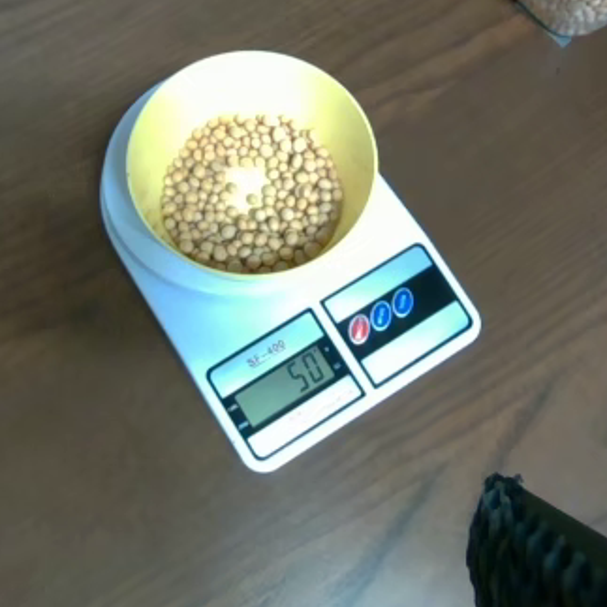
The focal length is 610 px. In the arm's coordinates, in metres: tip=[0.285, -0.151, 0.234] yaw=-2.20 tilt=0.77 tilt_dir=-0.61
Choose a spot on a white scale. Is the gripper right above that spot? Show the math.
White scale: pixel (303, 346)
Spot straight below the gripper: (232, 513)
Offset right in the image ≈ 0.037 m
Offset up in the image ≈ 0.085 m
Image right, in the arm's axes = (cos(yaw), sin(yaw)) = (cos(-2.20), sin(-2.20)) = (-0.589, -0.808)
Image up, in the arm's axes = (-sin(yaw), cos(yaw)) = (0.808, -0.589)
Move = offset right × image right + offset up × image up = 0.037 × (-0.589, -0.808) + 0.085 × (0.808, -0.589) = (0.047, -0.080) m
Target = tip + move = (0.285, -0.151) + (0.047, -0.080) = (0.332, -0.231) m
Distance to move = √(0.047² + (-0.080)²) = 0.093 m
Lined up (within 0.02 m)? 0.093 ≥ 0.02, so no
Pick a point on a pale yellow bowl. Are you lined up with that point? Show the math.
Pale yellow bowl: pixel (249, 83)
Spot straight below the gripper: (232, 513)
Offset right in the image ≈ 0.007 m
Offset up in the image ≈ 0.212 m
Image right, in the arm's axes = (cos(yaw), sin(yaw)) = (cos(-2.20), sin(-2.20)) = (-0.589, -0.808)
Image up, in the arm's axes = (-sin(yaw), cos(yaw)) = (0.808, -0.589)
Move = offset right × image right + offset up × image up = 0.007 × (-0.589, -0.808) + 0.212 × (0.808, -0.589) = (0.167, -0.131) m
Target = tip + move = (0.285, -0.151) + (0.167, -0.131) = (0.452, -0.282) m
Distance to move = √(0.167² + (-0.131)²) = 0.212 m
Lined up (within 0.02 m)? 0.212 ≥ 0.02, so no
